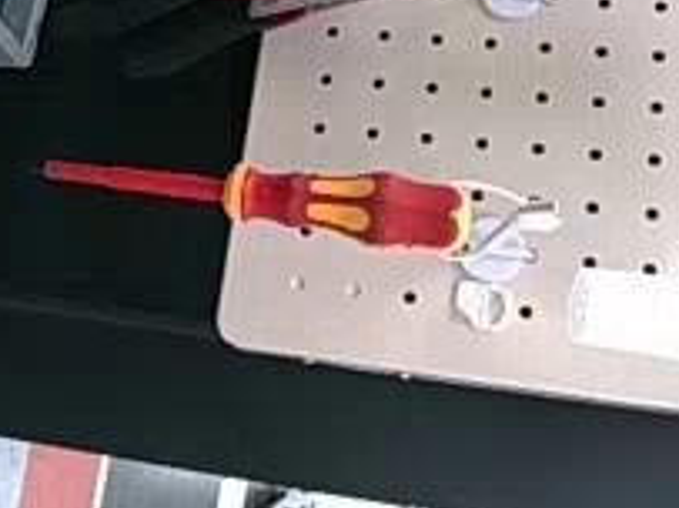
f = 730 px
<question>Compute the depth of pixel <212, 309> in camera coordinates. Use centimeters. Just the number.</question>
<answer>42.1</answer>
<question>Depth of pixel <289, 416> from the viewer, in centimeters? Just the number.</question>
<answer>41.1</answer>
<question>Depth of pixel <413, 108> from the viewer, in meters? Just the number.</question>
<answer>0.400</answer>
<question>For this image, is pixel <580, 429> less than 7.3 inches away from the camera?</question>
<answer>No</answer>
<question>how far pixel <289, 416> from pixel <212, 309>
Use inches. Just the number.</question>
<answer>3.0</answer>
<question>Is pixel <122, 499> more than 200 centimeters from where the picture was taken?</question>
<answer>Yes</answer>
